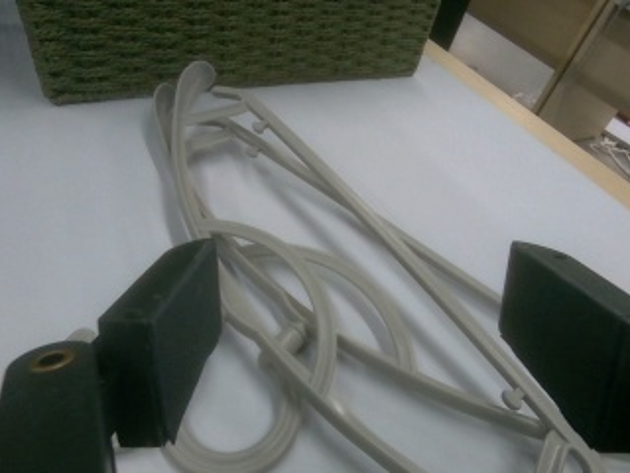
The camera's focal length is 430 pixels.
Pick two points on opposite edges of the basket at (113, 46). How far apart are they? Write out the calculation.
Real size ≈ 36.7 cm
Edge pixels: (32, 52), (420, 52)
Apparent size = 420 - 32 = 388 px
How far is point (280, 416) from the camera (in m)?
0.192
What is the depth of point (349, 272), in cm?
25.5
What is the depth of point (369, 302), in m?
0.253
